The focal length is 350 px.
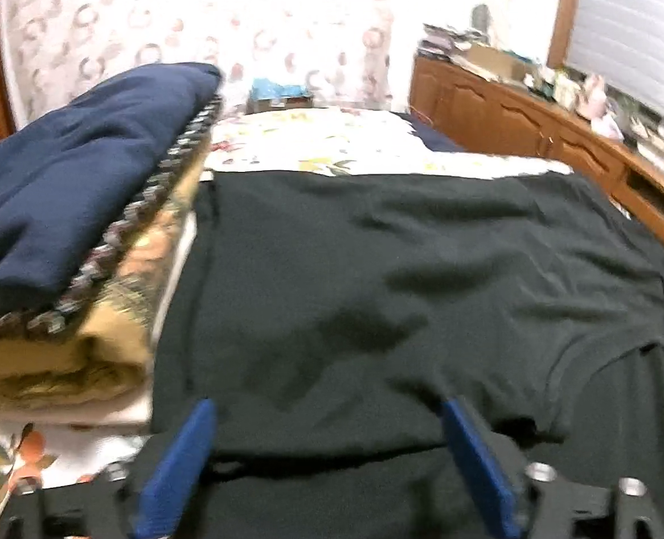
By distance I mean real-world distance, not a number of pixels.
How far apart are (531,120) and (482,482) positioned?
1.75 metres

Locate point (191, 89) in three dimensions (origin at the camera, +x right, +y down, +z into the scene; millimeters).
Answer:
(-105, -140, 230)

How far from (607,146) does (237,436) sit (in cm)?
155.6

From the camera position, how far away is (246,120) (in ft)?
4.12

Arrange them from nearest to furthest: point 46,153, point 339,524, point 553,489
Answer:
point 553,489
point 339,524
point 46,153

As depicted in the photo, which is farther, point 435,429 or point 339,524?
point 435,429

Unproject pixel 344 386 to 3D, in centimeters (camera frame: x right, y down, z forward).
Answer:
(0.6, 5.1, 14.8)

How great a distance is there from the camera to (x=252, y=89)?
72.13 inches

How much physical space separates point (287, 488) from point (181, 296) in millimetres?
112

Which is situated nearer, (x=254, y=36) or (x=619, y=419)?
(x=619, y=419)

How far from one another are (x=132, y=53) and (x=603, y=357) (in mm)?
2166

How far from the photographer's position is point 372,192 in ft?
0.84

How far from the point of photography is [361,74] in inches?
78.42

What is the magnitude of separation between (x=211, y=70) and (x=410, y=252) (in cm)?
25.1

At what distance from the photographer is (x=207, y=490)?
11.2 cm

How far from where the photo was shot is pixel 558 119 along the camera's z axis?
1221 millimetres

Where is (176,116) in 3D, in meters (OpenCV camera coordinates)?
(-0.099, -0.102, 0.199)

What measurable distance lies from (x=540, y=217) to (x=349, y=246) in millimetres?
197

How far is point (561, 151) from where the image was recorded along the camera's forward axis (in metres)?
1.25

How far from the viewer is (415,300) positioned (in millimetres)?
190

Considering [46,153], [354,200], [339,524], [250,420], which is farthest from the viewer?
[354,200]

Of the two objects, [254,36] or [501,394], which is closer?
[501,394]

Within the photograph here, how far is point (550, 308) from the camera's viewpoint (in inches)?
7.74
